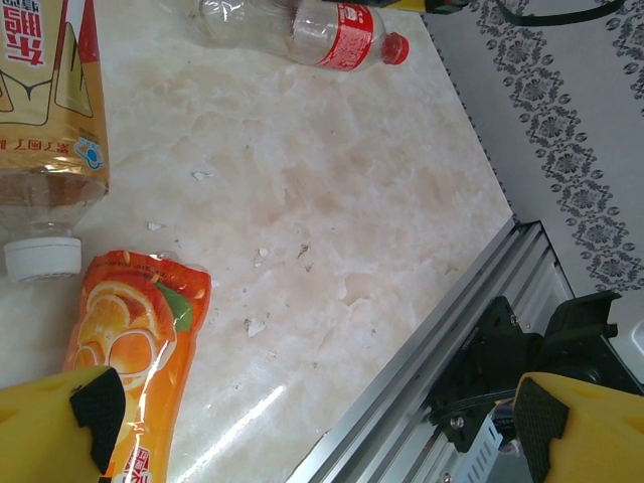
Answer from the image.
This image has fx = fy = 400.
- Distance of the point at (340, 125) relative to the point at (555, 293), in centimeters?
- 45.9 cm or so.
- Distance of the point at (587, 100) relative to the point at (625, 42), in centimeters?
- 7.3 cm or so.
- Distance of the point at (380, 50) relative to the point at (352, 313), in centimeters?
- 26.1 cm or so.
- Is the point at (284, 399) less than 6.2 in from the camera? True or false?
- False
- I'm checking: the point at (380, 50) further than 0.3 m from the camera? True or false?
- True
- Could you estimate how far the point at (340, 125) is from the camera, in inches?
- 15.5 in, roughly.
